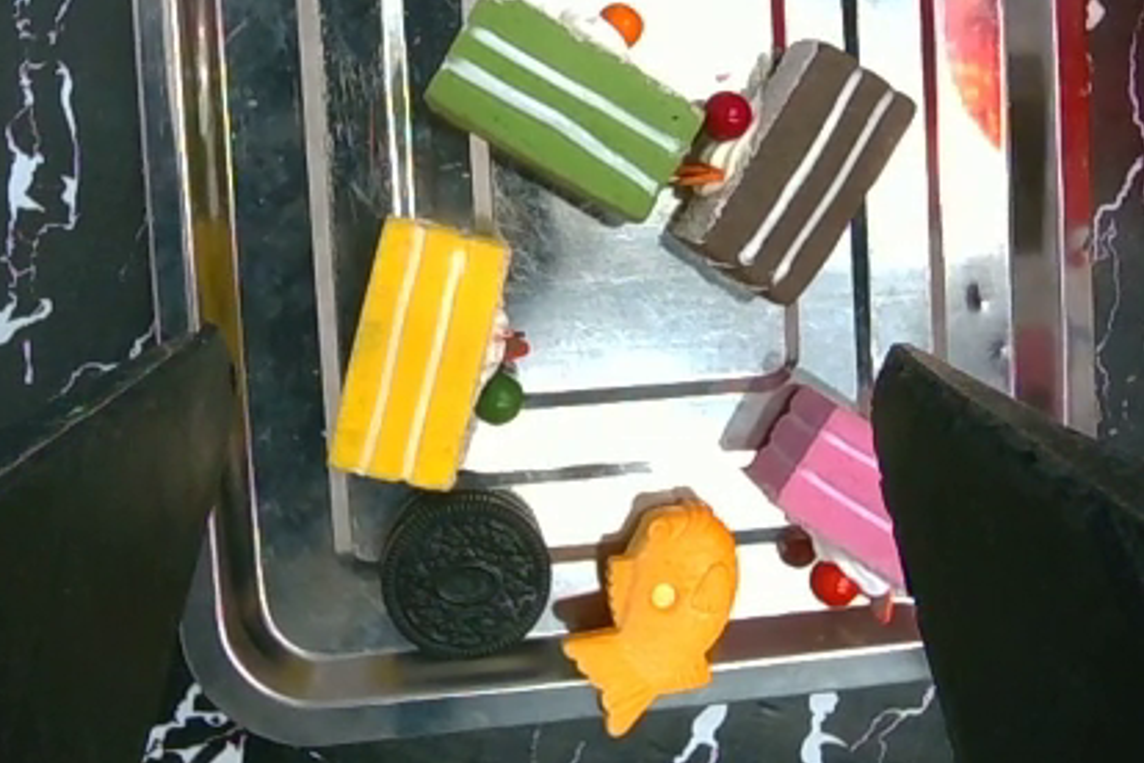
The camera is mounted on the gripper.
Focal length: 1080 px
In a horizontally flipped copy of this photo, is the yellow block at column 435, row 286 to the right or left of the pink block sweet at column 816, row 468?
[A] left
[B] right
B
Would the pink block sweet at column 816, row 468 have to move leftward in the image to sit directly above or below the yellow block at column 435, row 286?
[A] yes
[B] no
A
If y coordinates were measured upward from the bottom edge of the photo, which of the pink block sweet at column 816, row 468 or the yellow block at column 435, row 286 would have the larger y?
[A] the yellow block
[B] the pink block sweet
A
